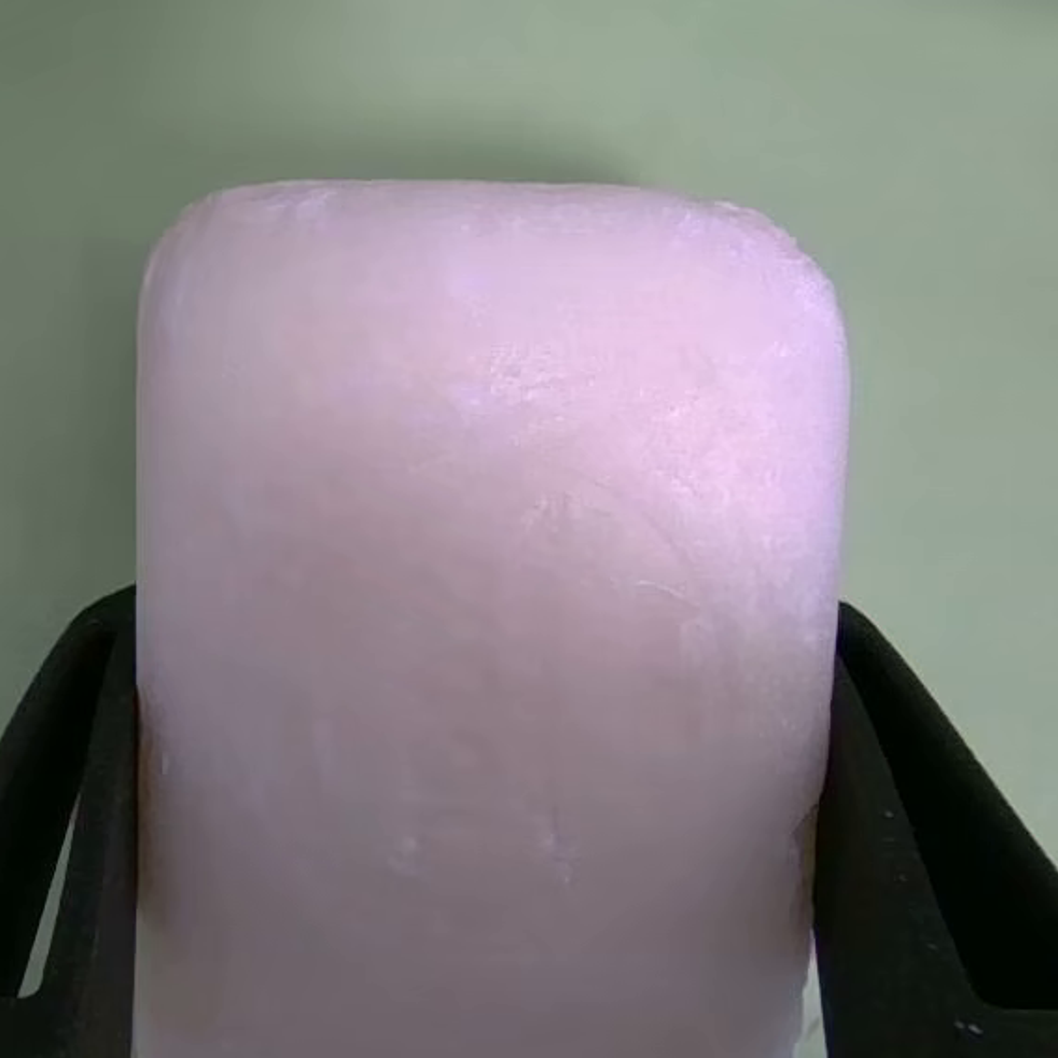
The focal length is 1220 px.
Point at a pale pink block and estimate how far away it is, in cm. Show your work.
Location: (495, 411)
Opposite edges: (140, 682), (829, 682)
Size in the image = 829 - 140 = 689 px
True size ≈ 6.3 cm
Distance = focal length * true size / size in the image = 1220 * 6.3 / 689 = 11.2 cm
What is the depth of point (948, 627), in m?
0.157
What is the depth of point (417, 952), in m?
0.110
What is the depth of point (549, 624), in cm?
10.7
